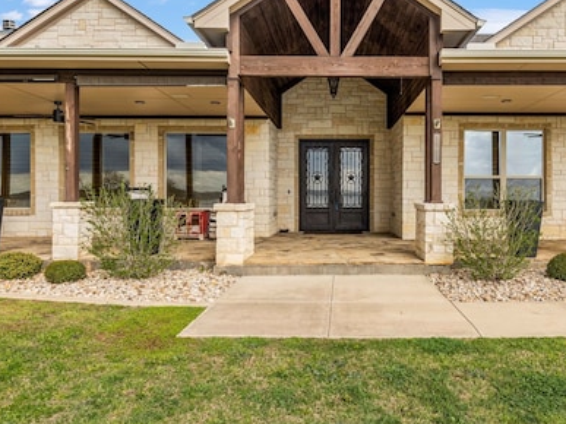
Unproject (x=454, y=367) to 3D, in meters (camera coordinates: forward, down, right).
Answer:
(3.16, 1.12, 1.23)

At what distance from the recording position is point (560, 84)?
6618 millimetres

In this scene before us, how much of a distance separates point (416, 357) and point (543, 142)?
27.3ft

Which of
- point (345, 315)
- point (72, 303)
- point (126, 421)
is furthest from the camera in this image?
point (72, 303)

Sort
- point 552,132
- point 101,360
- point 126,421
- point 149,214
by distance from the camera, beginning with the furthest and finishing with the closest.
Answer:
point 552,132 → point 149,214 → point 101,360 → point 126,421

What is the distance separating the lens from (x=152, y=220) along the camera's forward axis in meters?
6.65

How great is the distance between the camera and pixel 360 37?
20.8 feet

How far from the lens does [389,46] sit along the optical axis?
855cm

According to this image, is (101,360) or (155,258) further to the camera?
(155,258)

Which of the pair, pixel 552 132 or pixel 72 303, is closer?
pixel 72 303

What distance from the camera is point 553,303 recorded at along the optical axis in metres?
4.84

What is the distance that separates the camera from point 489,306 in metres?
4.80

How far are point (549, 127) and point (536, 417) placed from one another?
350 inches

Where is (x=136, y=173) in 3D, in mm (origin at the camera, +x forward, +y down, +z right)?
(10843, -896, -3290)

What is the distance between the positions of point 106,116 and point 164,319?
293 inches

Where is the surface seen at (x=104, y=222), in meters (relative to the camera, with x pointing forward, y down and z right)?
(6.51, 0.14, -2.39)

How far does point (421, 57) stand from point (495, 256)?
10.2ft

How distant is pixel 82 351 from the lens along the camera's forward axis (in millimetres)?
3855

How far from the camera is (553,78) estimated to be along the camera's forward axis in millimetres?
6495

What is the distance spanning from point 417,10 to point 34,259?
21.6ft

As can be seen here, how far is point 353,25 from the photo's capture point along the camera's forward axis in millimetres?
8673

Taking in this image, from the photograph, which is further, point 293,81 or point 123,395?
point 293,81

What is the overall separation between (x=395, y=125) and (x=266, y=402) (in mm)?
8075
